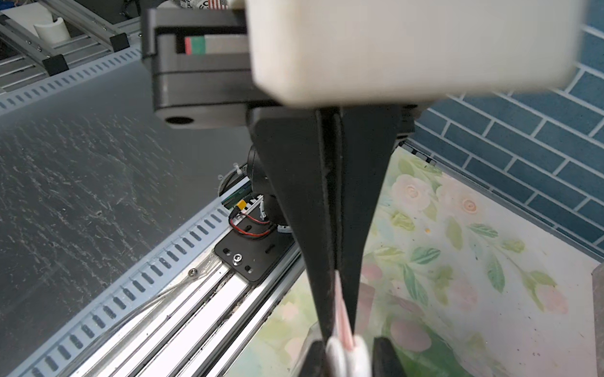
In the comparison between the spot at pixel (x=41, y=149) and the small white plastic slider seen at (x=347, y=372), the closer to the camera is the small white plastic slider seen at (x=347, y=372).
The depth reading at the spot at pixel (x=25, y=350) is 35.7 centimetres.
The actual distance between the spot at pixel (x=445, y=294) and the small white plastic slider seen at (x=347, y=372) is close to 38.8 centimetres.
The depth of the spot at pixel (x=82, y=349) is 36.0 centimetres.
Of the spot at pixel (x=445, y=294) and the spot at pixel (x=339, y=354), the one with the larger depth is the spot at pixel (x=445, y=294).
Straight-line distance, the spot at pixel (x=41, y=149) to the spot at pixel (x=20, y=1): 39.5 centimetres.
